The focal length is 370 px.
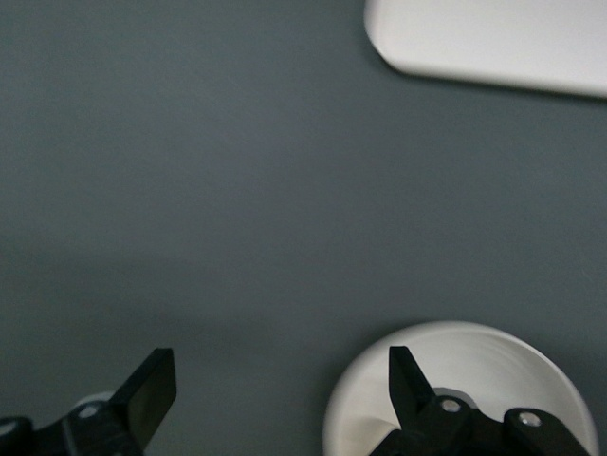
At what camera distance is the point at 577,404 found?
0.898ft

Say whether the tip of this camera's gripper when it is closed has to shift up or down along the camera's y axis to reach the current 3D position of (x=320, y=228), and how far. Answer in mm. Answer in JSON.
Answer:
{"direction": "up", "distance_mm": 65}

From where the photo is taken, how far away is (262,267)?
1.020 feet

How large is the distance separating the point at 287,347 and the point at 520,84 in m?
0.283

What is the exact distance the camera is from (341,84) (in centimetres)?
29.5

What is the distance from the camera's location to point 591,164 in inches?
11.19

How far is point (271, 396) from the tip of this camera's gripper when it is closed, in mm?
174

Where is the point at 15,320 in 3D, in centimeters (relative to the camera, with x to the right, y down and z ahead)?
(-27.1, 8.2, 33.9)

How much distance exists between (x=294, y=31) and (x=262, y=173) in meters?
0.117

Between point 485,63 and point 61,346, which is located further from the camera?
point 61,346

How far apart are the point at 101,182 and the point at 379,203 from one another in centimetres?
24.2

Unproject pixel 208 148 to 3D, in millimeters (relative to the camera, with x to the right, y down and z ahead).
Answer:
(-83, -70, 309)

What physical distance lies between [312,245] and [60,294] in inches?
9.29

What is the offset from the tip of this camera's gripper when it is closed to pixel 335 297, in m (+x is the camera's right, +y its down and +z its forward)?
(0.034, -0.008, 0.142)

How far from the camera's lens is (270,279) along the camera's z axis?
311 millimetres

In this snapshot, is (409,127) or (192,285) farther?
(192,285)

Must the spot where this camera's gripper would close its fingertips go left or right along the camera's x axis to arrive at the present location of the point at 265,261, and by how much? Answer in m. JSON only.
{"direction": "left", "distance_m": 0.024}

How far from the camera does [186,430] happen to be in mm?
328

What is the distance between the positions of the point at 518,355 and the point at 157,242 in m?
0.312

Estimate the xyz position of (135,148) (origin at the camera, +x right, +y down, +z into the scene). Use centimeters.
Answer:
(-14.8, -7.2, 31.6)

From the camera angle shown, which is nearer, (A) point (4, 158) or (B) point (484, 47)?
(B) point (484, 47)

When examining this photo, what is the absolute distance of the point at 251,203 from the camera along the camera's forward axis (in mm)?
308

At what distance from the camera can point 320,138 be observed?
0.299 metres

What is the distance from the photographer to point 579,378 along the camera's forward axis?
29.6 cm

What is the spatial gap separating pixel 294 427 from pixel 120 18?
1.248 ft
